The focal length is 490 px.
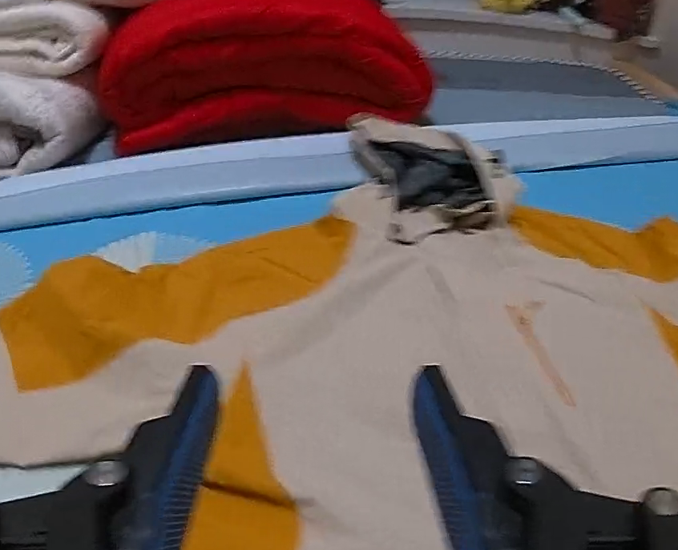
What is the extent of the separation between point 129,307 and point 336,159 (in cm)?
42.2

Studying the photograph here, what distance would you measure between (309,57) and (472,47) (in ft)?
2.454

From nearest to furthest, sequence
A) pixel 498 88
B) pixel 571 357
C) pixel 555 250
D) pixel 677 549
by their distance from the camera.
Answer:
pixel 677 549 → pixel 571 357 → pixel 555 250 → pixel 498 88

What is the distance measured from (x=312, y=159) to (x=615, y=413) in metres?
0.564

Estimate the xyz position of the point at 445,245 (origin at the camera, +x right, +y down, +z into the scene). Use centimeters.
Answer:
(13.3, -3.6, 60.4)

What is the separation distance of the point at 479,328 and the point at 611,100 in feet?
3.256

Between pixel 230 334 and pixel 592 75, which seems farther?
pixel 592 75

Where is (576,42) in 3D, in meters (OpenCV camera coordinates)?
(0.741, -0.704, 1.276)

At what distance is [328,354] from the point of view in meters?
0.465

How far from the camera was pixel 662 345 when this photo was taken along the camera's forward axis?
47.8 cm

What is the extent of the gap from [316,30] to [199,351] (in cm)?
52.3

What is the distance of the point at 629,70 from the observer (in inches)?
49.94

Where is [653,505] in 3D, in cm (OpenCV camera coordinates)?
(5.7, 4.3, 7.0)

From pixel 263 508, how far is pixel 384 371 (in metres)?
0.170

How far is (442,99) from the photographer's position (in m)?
1.020

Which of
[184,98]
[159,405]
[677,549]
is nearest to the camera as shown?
[677,549]

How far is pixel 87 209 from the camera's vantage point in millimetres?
659

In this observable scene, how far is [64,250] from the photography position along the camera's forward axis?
0.603 meters

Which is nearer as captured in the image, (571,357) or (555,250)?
(571,357)

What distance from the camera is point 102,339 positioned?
1.429ft

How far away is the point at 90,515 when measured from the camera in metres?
0.069

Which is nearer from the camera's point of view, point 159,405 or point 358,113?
point 159,405

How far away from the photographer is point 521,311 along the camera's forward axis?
0.524 metres
